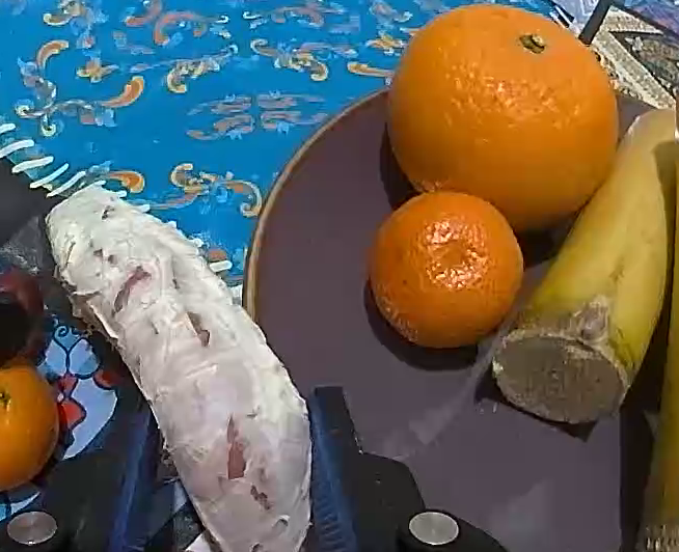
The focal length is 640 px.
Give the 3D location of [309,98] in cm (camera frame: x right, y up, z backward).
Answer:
(-0.9, 5.9, -20.8)

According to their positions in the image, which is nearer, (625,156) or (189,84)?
(625,156)

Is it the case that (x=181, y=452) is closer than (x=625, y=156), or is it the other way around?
(x=181, y=452)

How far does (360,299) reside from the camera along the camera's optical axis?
0.169m

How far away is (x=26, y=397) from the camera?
0.417 ft

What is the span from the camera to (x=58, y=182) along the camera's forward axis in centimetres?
18.7

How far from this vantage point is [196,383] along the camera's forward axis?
0.104 m

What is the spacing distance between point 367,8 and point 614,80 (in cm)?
12.3

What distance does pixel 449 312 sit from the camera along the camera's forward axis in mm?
143

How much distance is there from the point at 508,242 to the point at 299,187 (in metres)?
0.060

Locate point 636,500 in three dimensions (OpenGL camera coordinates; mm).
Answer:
(77, -56, -143)

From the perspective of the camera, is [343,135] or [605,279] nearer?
[605,279]

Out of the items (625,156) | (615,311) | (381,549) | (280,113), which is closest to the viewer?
(381,549)

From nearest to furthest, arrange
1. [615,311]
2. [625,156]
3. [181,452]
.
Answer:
1. [181,452]
2. [615,311]
3. [625,156]

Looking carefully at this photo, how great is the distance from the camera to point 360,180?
0.619 feet

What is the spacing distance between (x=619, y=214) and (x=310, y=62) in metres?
0.122

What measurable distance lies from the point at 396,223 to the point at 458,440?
5.4cm

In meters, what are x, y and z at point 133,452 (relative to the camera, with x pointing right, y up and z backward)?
(-0.032, -0.028, -0.094)

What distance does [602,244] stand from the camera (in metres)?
0.149

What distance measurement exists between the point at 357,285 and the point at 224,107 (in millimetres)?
78

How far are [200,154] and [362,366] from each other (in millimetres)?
84

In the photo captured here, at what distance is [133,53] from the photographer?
21.9cm

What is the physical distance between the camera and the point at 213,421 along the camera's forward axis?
0.102 m
